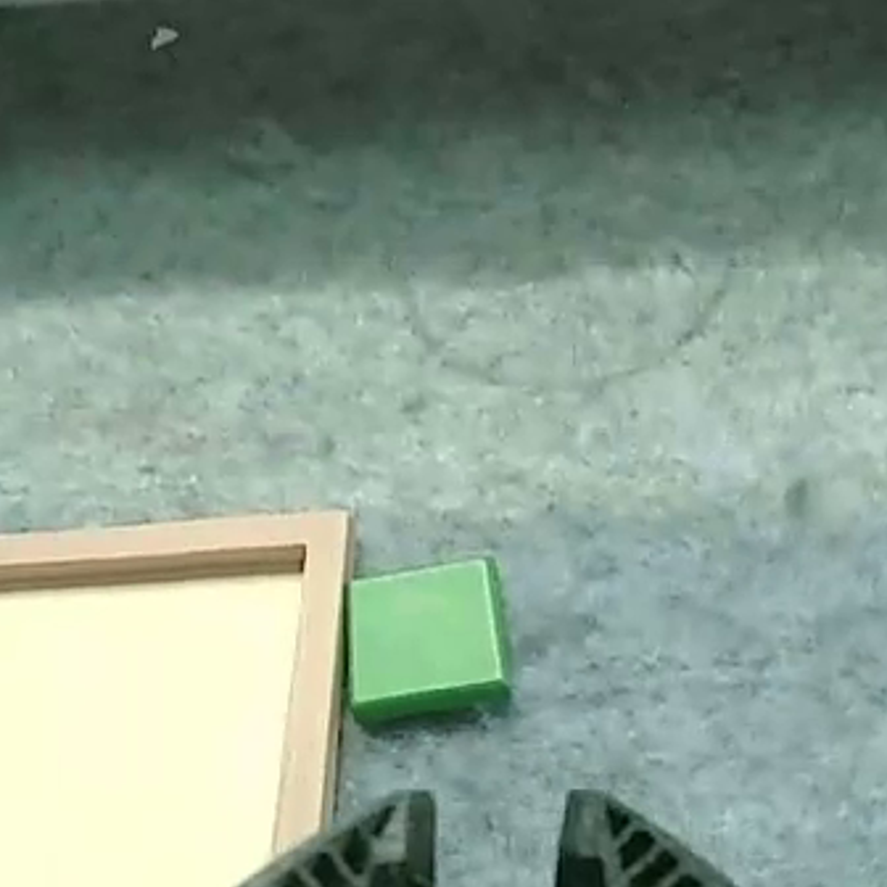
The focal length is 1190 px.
Q1. Teleop here, how wide is the green square so I can set the jaws?
A1. around 35mm

